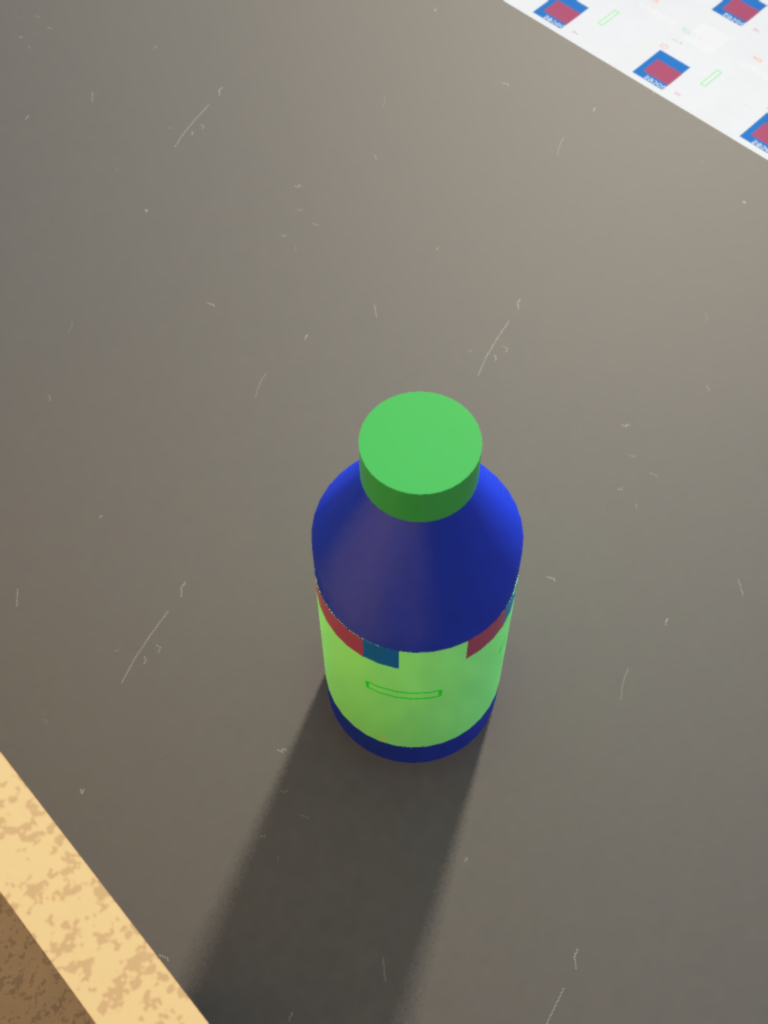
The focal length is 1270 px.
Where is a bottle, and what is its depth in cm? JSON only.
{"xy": [415, 581], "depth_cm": 32.4}
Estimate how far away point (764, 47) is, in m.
1.735
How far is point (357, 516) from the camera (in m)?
0.325
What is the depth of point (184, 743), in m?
0.424
